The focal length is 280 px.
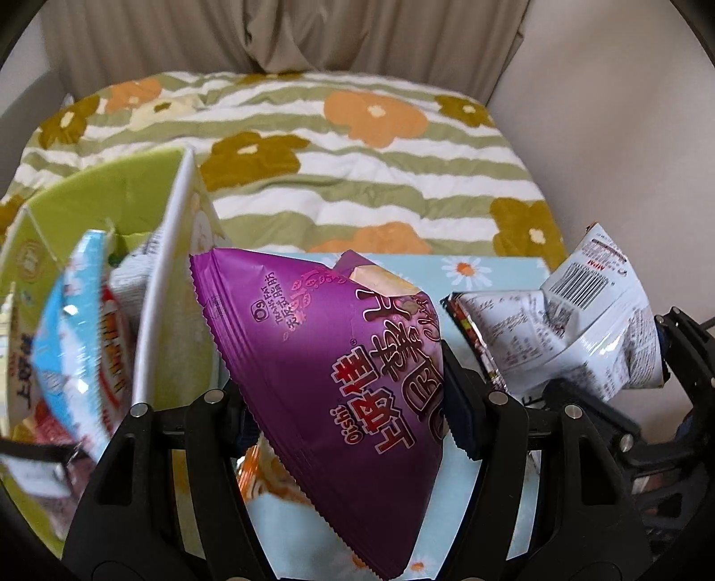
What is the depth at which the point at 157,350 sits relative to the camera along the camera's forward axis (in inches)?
3.81

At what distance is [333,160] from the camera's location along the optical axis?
57.6cm

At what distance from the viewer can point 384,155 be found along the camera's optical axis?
2.011ft

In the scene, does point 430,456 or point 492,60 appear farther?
point 492,60

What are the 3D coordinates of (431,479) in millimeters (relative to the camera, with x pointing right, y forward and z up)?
(27, 77, -74)

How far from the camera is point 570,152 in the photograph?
58.5cm

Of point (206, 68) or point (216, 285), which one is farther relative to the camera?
point (206, 68)

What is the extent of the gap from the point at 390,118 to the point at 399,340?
74.5 centimetres

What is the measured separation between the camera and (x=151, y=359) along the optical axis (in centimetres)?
8.9

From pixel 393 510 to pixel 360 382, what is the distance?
4.9cm

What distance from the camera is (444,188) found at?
1.950ft

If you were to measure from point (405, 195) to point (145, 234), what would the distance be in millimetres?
496

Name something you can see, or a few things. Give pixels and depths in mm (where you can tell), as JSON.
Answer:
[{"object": "purple snack bag", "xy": [321, 358], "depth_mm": 72}, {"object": "striped floral blanket", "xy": [357, 157], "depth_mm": 591}, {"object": "orange packet", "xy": [268, 483]}, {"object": "open green box", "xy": [103, 201]}]

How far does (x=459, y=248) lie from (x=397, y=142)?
322 millimetres

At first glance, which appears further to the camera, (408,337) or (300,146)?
(300,146)

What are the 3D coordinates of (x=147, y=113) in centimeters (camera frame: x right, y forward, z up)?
(-66.9, 56.6, 51.9)

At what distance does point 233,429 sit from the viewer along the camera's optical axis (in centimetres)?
6.5

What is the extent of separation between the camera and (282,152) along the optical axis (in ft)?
1.850
